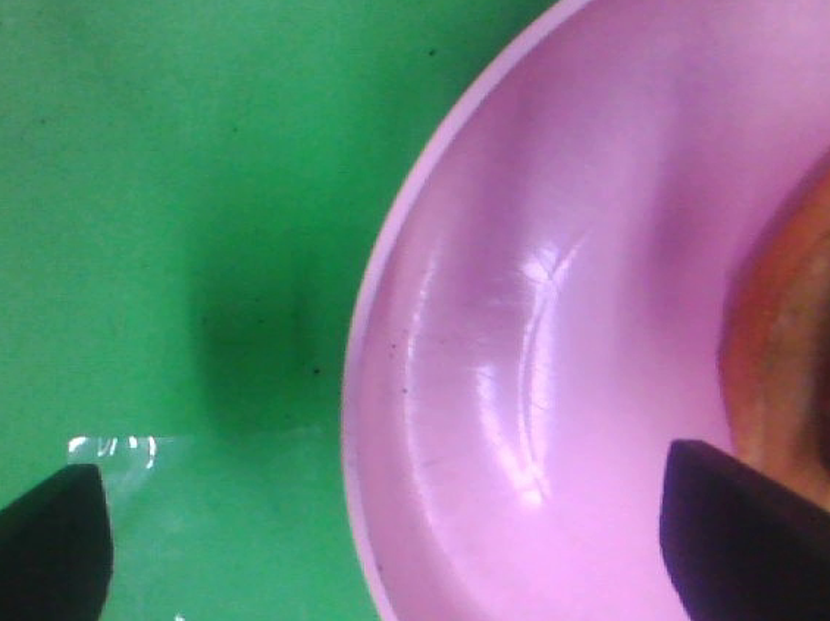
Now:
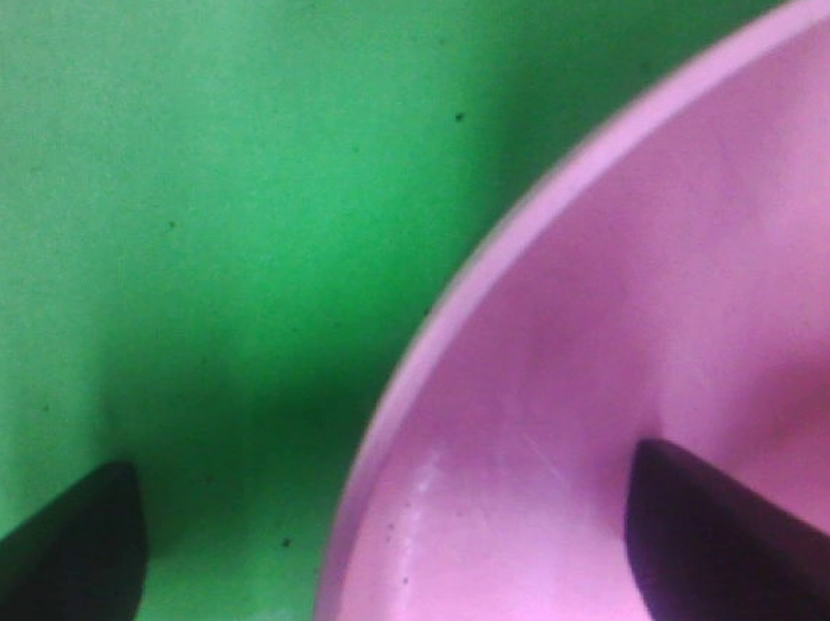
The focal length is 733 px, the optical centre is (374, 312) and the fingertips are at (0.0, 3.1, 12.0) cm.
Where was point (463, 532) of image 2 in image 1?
[445, 356]
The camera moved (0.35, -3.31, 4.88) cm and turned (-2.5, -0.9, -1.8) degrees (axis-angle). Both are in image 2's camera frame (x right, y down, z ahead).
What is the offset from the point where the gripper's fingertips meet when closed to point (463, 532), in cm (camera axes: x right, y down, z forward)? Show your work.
In image 1: (445, 356)
Lens distortion: small
Corrected for the turn = (445, 356) rotated by (2.5, 0.9, 1.8) degrees = (456, 326)
Disparity in y = 326 - 532 = -206 px
Pixels from centre = 326 - 312 = 14 px
Depth = (focal length * move down - pixels from centre * move ahead) / disparity = (733 * (-3.31) - 14 * 4.88) / (-206) = (-2426.23 - 68.32) / (-206) = -2494.55 / (-206) = 12.1 cm
Right of the camera = (x - centre x) * depth / focal length = (463 - 374) * 12.1 / 733 = 1.5 cm
Down from the camera = (y - centre y) * depth / focal length = (532 - 312) * 12.1 / 733 = 3.6 cm
Offset = (right, down, depth) - fingertips = (1.5, 3.6, 12.1) - (0.0, 3.1, 12.0) = (1.5, 0.5, 0.1) cm
Between the fingers? yes
